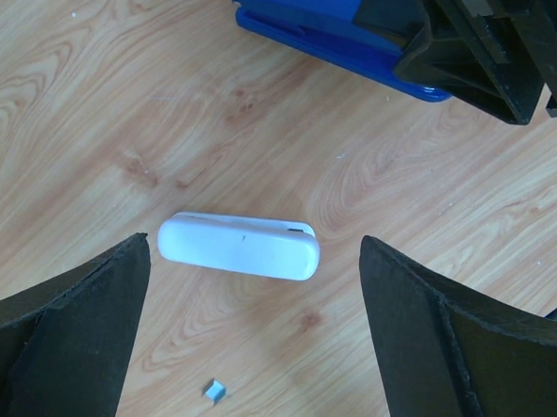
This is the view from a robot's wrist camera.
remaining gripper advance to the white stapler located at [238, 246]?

5.5 cm.

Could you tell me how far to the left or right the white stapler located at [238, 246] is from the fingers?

Left by 1.0 cm.

